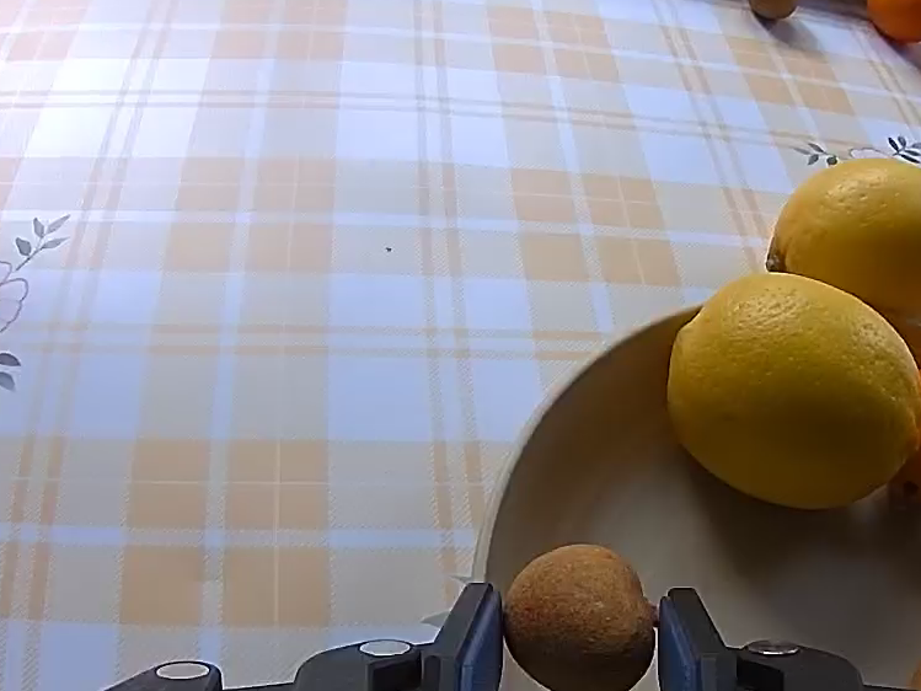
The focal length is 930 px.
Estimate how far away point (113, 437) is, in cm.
20.9
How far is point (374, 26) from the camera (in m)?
0.330
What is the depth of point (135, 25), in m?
0.304
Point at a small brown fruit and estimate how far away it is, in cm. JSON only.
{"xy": [574, 610], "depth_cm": 14.2}
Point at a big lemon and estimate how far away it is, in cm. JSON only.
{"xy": [792, 394], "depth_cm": 20.0}
